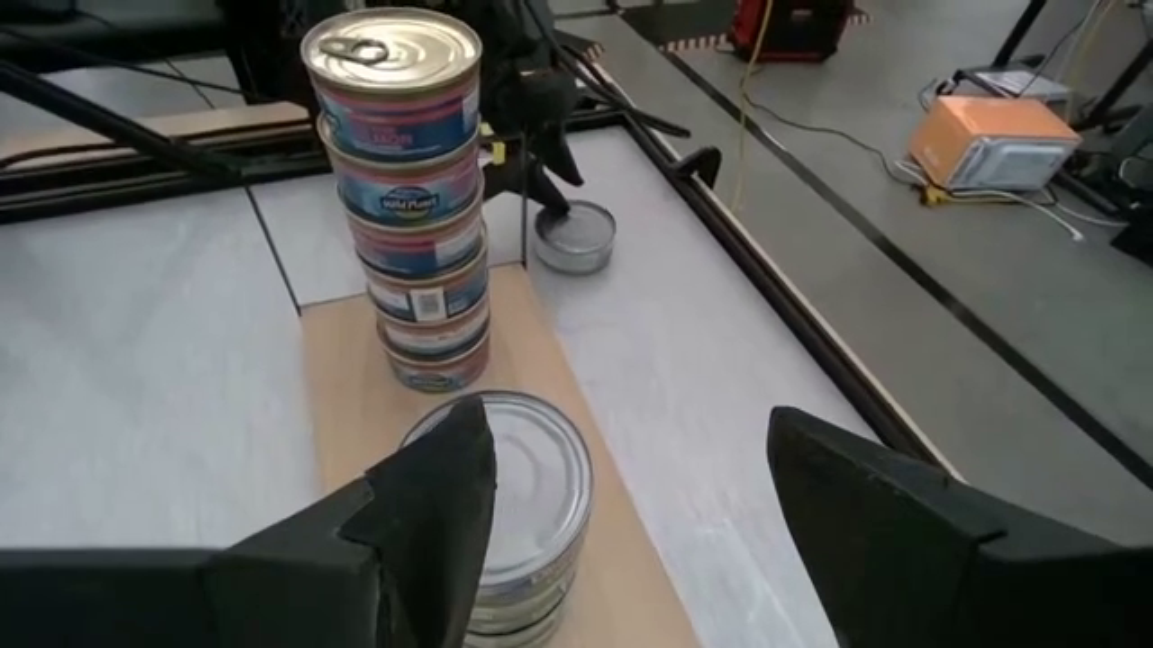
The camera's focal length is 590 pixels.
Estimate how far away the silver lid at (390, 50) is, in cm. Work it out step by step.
Actual span: about 8.8 cm
Edge pixels: (301, 50), (480, 50)
Span in pixels = 480 - 301 = 179 px
Depth = focal length * actual span / span in pixels = 590 * 8.8 / 179 = 29.0 cm
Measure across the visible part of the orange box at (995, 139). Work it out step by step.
Actual span: about 36.4 cm
Edge pixels: (993, 188), (997, 98)
Span in pixels = sqrt((997 - 993)^2 + (188 - 98)^2) = 90 px
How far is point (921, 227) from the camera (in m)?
2.175
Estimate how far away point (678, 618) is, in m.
0.359
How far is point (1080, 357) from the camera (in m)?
1.810
